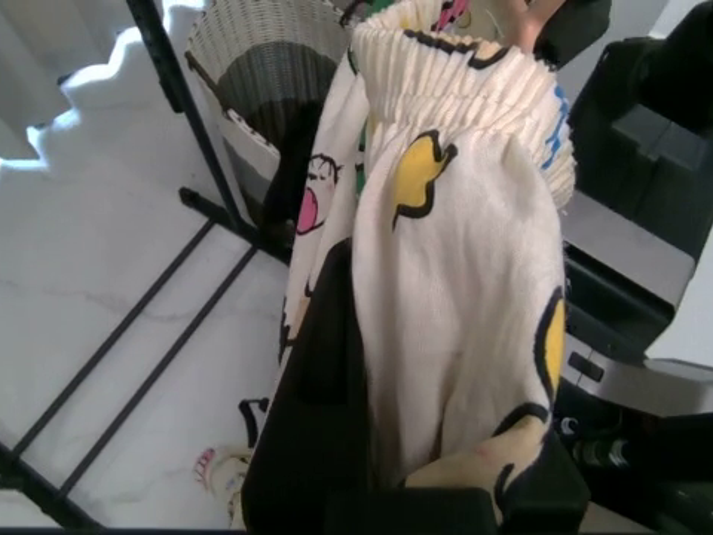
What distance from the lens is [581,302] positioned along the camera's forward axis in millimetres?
398

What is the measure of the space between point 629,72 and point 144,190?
1.143m

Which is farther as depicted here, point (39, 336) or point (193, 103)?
point (39, 336)

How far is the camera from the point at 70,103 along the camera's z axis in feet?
4.290

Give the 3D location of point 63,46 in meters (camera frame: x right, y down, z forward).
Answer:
(-0.745, -0.561, 1.191)

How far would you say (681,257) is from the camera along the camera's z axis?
400 millimetres

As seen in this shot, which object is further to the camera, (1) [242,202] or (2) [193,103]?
(1) [242,202]

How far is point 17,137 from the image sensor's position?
119.0 cm

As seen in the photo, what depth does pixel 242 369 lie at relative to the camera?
106.7 centimetres

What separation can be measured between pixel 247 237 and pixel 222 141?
0.939ft

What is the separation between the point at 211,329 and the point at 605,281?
0.904m

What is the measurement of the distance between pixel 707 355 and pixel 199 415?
3.764 ft

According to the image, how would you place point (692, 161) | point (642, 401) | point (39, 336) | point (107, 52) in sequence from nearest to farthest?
1. point (642, 401)
2. point (692, 161)
3. point (39, 336)
4. point (107, 52)

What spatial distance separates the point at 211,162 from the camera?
968 millimetres

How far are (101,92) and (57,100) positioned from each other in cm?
13.7

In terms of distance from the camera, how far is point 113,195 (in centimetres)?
124.4

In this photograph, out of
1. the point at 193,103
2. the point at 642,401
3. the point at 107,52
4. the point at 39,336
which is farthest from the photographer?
the point at 107,52

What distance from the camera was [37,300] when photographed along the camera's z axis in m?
1.109

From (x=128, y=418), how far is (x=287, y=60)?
89.1cm

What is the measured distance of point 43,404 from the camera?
39.60 inches

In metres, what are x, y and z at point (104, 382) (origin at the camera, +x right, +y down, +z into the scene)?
(-0.554, 0.253, 1.035)

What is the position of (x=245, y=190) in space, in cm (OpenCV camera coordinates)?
(-25.1, -17.2, 107.9)

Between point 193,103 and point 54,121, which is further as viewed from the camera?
point 54,121
